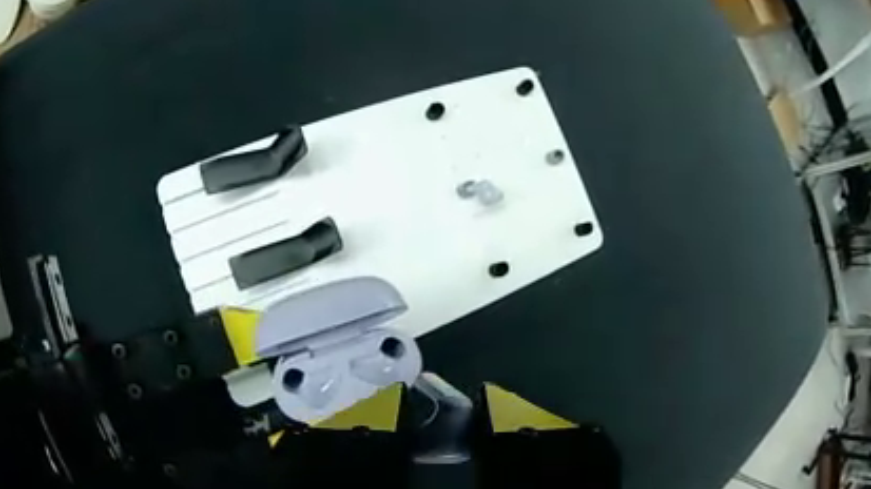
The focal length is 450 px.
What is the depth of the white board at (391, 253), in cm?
30.6
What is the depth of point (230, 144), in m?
0.28
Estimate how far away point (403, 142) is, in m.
0.31
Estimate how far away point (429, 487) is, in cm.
28.3
